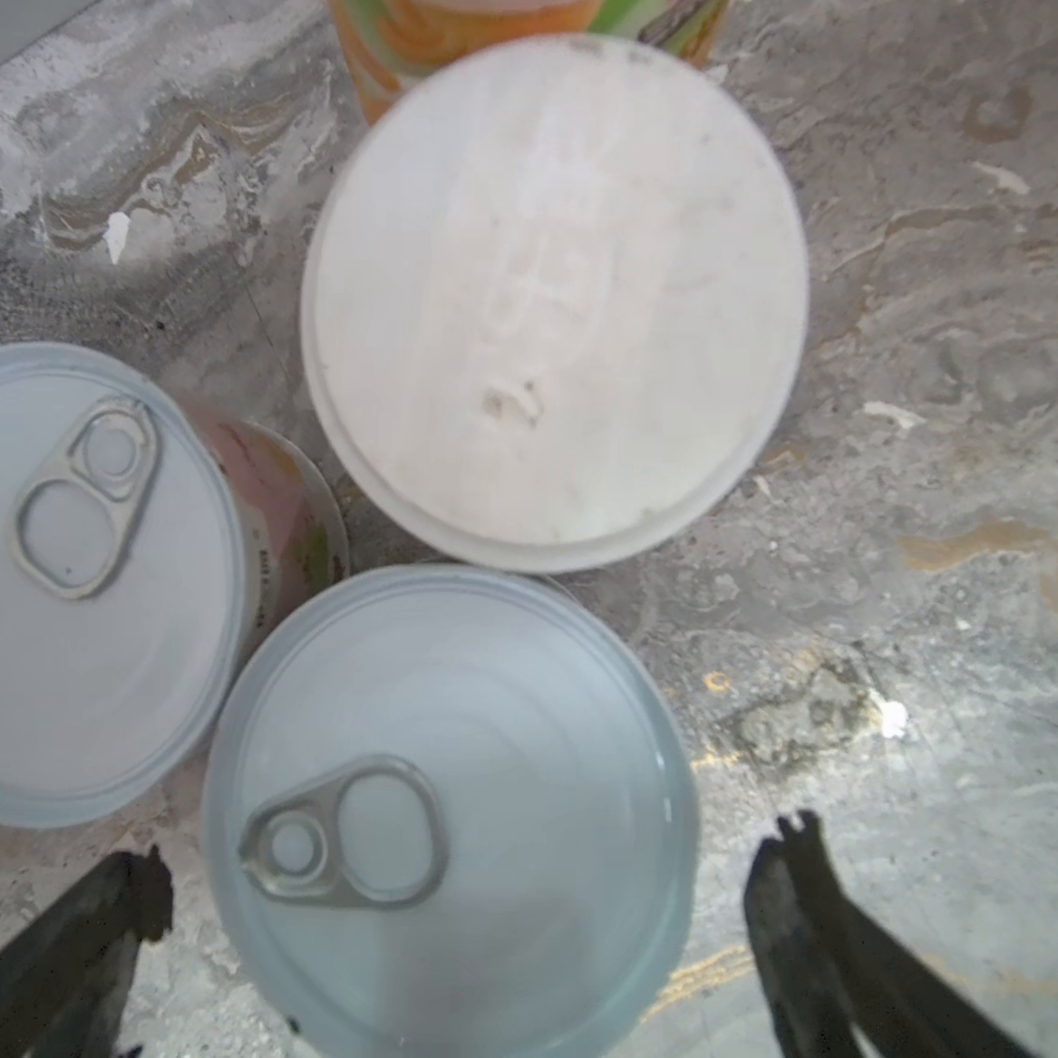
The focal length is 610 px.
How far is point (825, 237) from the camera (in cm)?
14.4
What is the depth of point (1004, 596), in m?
0.138
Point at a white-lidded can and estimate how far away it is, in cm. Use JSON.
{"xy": [552, 289], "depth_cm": 7.8}
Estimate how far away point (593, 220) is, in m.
0.077
